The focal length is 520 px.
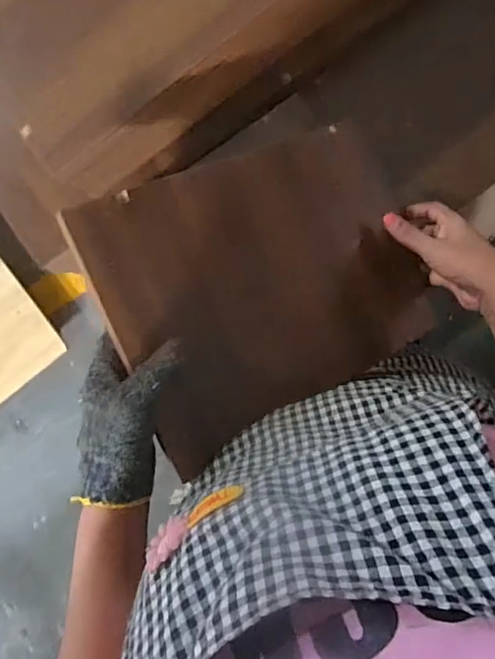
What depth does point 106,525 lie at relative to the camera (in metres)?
0.415

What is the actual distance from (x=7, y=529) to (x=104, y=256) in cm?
154.1

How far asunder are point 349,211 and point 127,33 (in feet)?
0.880

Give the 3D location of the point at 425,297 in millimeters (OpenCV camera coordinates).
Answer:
(197, -36, 579)

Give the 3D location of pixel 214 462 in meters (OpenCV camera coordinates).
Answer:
(-0.027, 0.109, 0.429)

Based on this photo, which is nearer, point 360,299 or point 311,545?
point 311,545

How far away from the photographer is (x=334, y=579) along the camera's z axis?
9.34 inches

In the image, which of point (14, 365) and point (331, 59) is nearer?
point (331, 59)

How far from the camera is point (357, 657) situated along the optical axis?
220 millimetres

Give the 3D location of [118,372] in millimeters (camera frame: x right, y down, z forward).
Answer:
(-102, 34, 417)

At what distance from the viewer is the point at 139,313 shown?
42.0cm

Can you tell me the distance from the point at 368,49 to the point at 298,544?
1.951 feet

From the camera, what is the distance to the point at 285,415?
1.427 ft

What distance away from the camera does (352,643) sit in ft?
0.745

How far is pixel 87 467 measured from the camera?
1.312 ft

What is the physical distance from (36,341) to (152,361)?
1.112 meters

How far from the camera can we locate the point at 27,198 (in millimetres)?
624

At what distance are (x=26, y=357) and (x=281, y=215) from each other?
1.121m

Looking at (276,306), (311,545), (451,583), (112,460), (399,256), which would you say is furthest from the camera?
(399,256)

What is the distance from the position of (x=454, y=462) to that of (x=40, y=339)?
1.298 meters

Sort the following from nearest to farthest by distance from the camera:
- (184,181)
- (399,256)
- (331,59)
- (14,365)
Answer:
(184,181), (399,256), (331,59), (14,365)

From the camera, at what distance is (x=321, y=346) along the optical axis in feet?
1.751

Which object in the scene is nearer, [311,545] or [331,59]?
[311,545]
